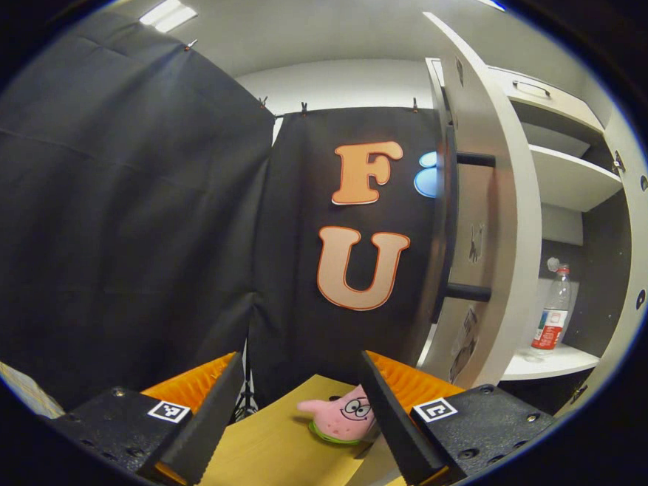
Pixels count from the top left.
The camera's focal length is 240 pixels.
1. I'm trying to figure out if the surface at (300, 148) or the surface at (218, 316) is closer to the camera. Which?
surface at (218, 316)
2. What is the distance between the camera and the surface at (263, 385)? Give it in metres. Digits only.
0.774
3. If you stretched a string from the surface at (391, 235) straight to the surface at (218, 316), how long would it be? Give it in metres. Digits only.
0.639
